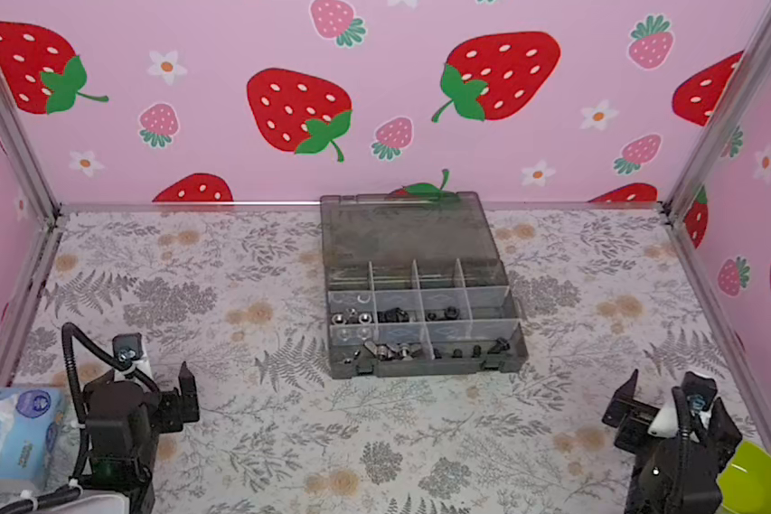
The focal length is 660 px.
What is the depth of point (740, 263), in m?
1.088
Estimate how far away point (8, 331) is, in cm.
111.3
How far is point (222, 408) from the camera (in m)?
0.982
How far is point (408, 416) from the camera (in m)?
0.965
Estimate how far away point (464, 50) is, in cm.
103.6
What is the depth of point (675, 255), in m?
1.175
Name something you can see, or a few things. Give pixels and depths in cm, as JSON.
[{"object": "grey plastic compartment organizer box", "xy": [419, 284], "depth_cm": 115.2}, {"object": "silver wing nuts in box", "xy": [387, 350], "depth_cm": 102.3}]
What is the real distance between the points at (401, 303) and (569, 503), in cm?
38.4
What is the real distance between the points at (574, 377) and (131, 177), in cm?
83.6
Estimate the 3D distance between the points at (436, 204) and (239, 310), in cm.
43.6
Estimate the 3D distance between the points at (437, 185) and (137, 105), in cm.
55.3
